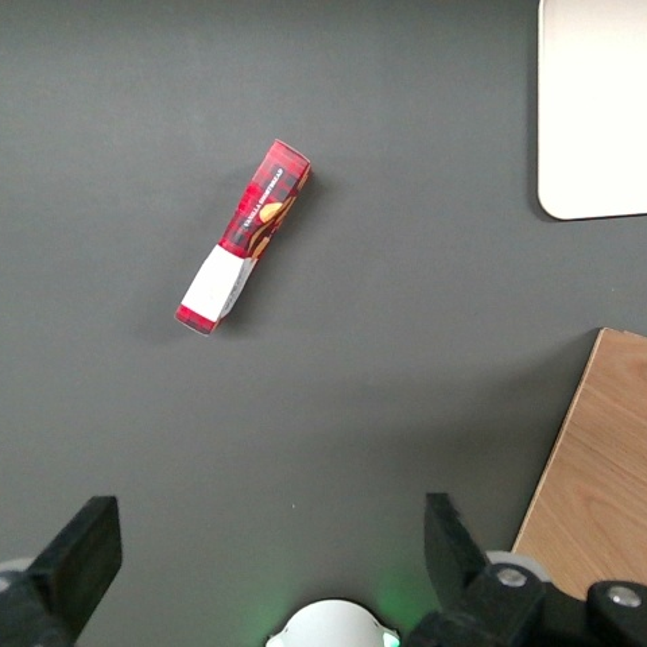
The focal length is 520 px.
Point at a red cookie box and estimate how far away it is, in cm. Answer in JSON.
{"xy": [244, 237], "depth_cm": 52.5}
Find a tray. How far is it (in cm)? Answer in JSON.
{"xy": [626, 121], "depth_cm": 60.3}
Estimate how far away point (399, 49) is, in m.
0.590
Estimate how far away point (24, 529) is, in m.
0.702
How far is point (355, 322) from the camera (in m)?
0.649
